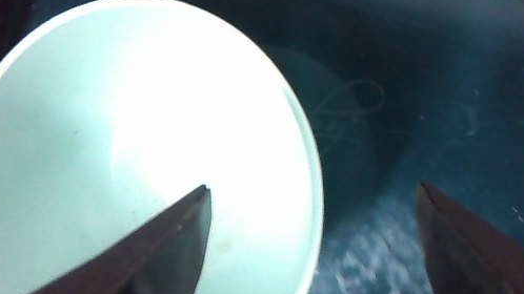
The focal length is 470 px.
The gripper tips — how far from the dark rectangular plate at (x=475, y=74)? No need to be exact. Reply in plain English.
Answer:
Looks like 3 in.
How should I move, left or right, to get my gripper in line with the bowl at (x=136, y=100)? Reply in plain English.
Answer:
Looks like left.
Please tell me the depth of the bowl as seen from the camera. No need to be exact. Reply in plain English.
Answer:
The bowl sits about 7 in away.
